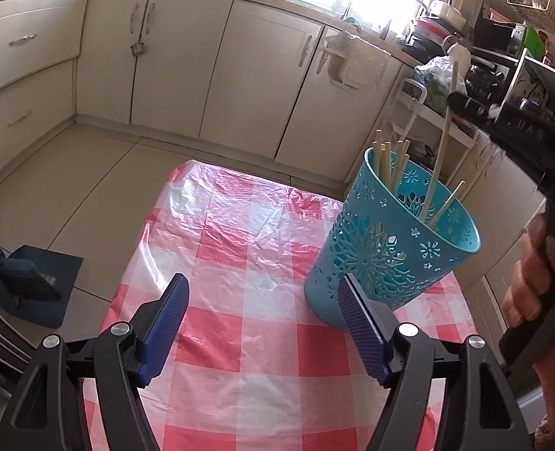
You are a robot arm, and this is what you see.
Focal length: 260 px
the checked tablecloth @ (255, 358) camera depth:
206 mm.
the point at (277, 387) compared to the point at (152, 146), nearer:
The point at (277, 387).
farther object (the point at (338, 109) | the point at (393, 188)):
The point at (338, 109).
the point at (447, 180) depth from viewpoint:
957 mm.
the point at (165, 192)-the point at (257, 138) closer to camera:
The point at (165, 192).
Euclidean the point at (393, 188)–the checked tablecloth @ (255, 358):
207 mm.
